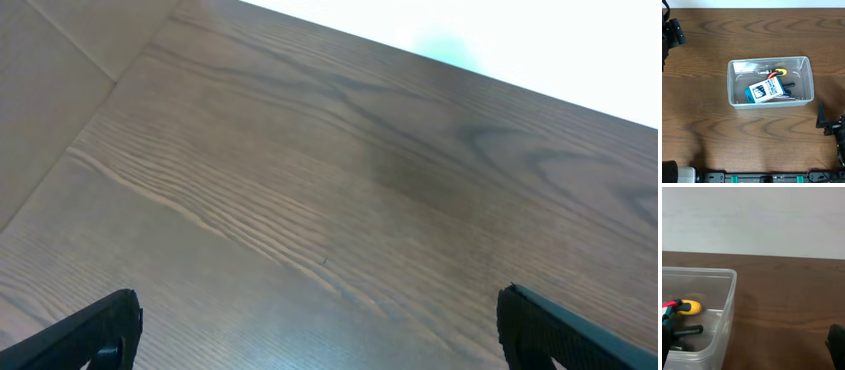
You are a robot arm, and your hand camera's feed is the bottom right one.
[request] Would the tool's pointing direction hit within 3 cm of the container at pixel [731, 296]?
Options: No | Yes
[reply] No
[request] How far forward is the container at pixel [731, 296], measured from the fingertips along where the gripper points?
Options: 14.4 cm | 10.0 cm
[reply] 14.4 cm
